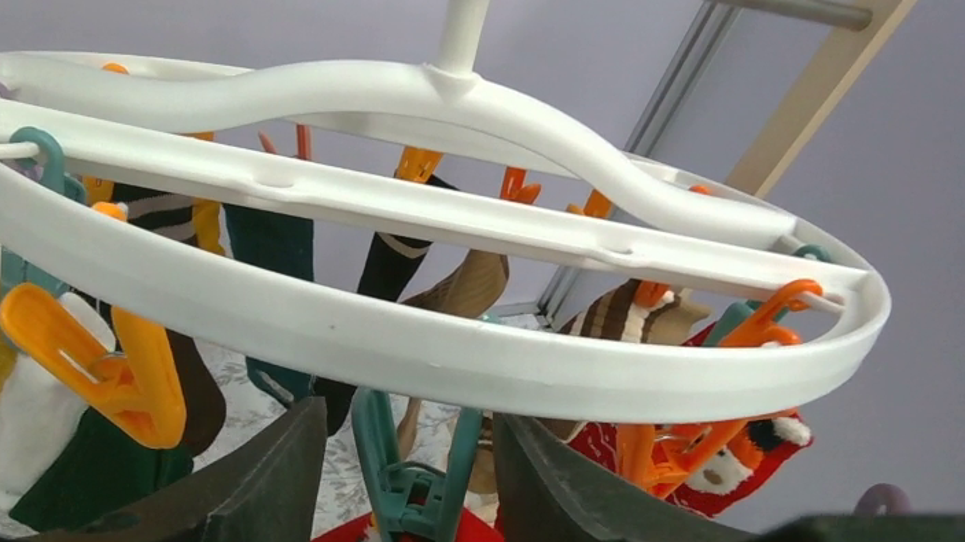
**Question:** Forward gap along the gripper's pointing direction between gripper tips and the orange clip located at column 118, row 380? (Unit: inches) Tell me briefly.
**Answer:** Close to 0.4 inches.

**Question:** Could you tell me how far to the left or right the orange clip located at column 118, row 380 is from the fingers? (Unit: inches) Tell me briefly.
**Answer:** Approximately 3.1 inches left.

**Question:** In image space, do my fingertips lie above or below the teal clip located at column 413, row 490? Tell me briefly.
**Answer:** The fingertips appear above the teal clip located at column 413, row 490 in the photo.

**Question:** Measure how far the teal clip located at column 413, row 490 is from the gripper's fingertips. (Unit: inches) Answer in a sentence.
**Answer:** The fingertips are 0.9 inches from the teal clip located at column 413, row 490.

